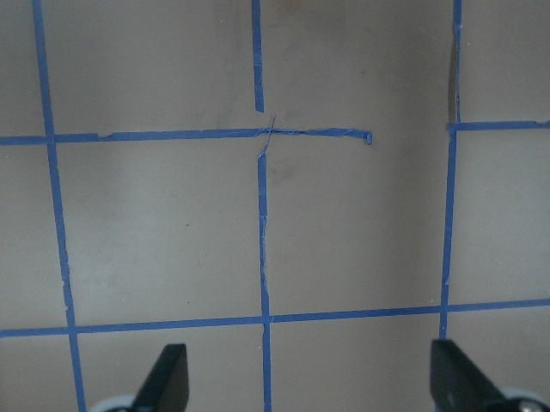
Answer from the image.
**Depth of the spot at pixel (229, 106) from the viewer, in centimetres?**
The spot at pixel (229, 106) sits about 47.1 centimetres away.

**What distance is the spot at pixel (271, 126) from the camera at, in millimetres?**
I'd estimate 478 millimetres.

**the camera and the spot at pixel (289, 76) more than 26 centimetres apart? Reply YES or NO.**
YES.

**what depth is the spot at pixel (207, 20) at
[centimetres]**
It's about 45.3 centimetres away.

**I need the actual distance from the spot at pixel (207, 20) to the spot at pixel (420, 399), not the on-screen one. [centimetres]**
roughly 56.5 centimetres

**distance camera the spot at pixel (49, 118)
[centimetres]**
Somewhere near 46.0 centimetres.

